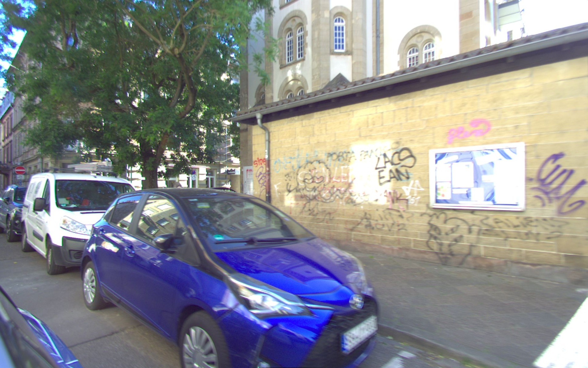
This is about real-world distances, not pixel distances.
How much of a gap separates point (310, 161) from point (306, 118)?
102 centimetres

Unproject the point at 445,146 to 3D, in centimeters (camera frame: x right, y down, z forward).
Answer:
(271, -62, 533)

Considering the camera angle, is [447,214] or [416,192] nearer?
[447,214]

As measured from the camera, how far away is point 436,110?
5488mm

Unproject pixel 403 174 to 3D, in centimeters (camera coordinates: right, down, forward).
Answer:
(220, -15, 590)

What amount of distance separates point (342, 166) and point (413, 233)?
201 cm

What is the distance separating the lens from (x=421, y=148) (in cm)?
568

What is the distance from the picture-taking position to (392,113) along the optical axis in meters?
6.00

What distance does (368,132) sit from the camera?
251 inches

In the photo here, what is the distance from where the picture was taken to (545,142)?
4.50 m

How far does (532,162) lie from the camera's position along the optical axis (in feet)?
15.1

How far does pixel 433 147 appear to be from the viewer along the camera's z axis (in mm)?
5459

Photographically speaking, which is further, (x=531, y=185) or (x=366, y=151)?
(x=366, y=151)

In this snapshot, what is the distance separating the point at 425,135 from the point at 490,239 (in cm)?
201

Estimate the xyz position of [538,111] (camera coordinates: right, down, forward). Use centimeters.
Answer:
(372, -104, 456)

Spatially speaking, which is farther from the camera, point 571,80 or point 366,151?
point 366,151

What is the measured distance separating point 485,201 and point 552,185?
882 millimetres

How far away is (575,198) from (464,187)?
140 centimetres

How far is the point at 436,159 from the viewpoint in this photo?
5423mm

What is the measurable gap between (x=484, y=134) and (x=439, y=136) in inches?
26.7

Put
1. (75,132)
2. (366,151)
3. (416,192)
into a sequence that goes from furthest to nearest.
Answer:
(75,132) → (366,151) → (416,192)

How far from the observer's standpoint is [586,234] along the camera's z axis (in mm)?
4190

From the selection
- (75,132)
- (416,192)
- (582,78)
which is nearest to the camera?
(582,78)
